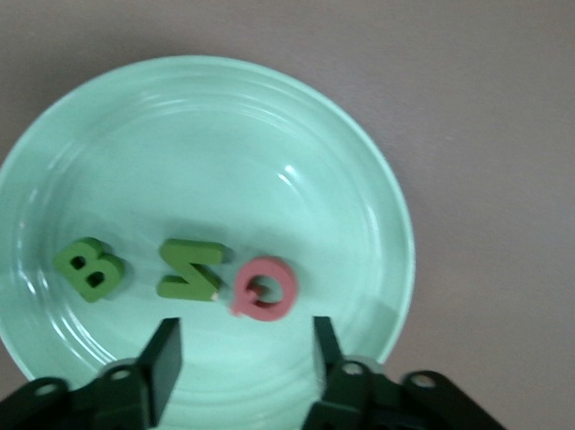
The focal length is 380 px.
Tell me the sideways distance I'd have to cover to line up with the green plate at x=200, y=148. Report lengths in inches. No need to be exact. 1 inch left
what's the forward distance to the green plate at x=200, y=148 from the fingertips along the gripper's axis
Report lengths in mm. Approx. 25 millimetres
